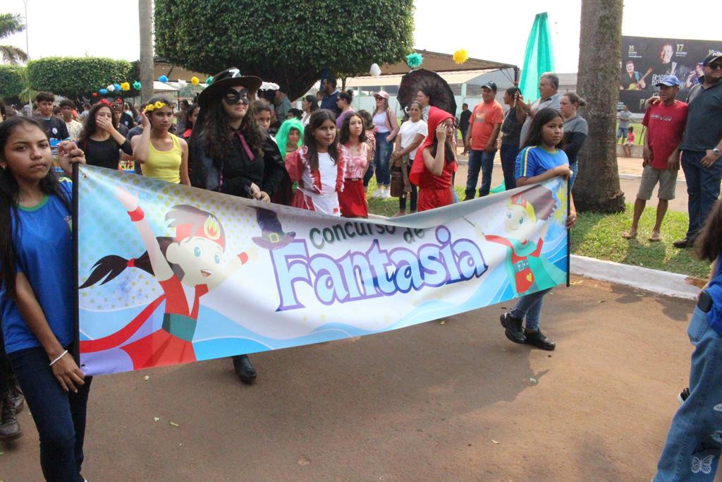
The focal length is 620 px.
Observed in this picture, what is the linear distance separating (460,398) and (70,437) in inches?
92.6

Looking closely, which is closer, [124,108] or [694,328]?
[694,328]

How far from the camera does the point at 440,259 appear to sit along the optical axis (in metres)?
4.33

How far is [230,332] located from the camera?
334cm

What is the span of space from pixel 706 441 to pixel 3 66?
59.0 meters

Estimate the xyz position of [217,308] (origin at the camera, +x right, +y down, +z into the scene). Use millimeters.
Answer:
(-766, 361, 3291)

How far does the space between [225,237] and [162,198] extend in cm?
43

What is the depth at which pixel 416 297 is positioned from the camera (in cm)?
415

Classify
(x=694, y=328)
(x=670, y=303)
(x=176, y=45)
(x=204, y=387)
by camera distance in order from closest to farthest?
(x=694, y=328), (x=204, y=387), (x=670, y=303), (x=176, y=45)

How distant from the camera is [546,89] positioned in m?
7.87

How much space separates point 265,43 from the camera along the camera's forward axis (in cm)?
1555

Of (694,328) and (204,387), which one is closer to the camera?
(694,328)

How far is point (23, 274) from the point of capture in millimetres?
2354

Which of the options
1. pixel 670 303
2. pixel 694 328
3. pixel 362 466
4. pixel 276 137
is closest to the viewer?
pixel 694 328

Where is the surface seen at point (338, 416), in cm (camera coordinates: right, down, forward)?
(-13, 106, 373)

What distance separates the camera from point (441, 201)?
18.8ft

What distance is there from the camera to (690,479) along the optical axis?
8.58ft

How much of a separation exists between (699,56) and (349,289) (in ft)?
138

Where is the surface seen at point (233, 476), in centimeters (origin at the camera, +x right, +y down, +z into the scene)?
(-64, 119, 311)

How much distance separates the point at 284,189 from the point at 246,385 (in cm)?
176

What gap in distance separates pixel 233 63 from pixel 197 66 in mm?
1078

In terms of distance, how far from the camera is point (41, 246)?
2418 millimetres
